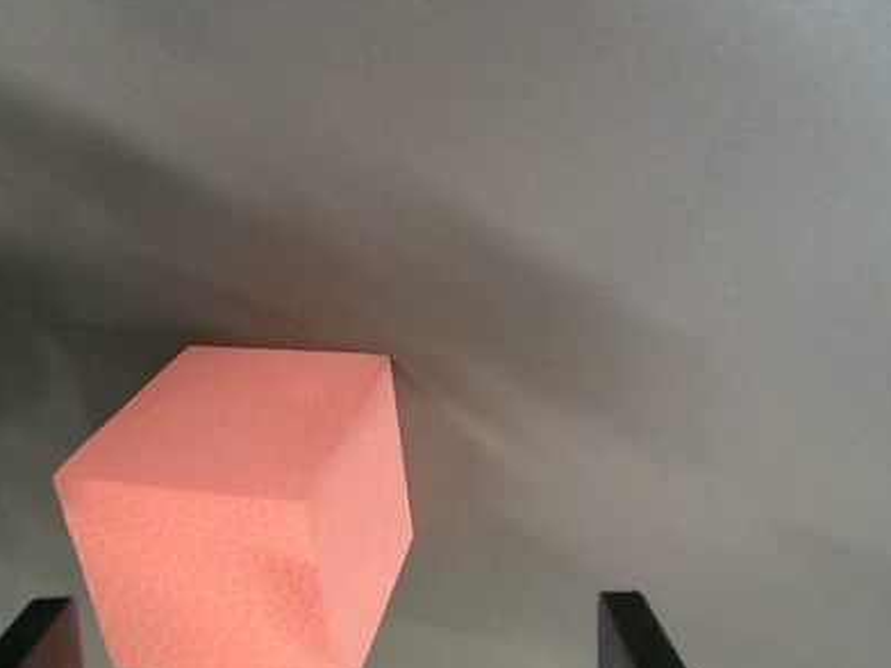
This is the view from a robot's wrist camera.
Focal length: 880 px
the pink block at x=237, y=507 left-right relation to gripper ... left
fingers to the pink block at x=237, y=507 forward along the approach axis (millimeters) ... 12
